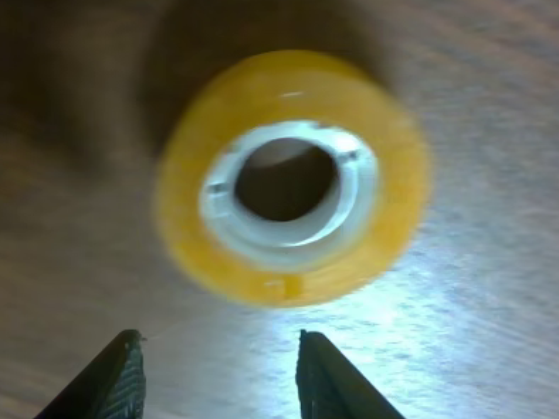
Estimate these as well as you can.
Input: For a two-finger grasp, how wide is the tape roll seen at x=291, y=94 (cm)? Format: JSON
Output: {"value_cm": 5.9}
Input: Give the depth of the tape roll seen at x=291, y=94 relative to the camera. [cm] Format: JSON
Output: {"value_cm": 9.5}
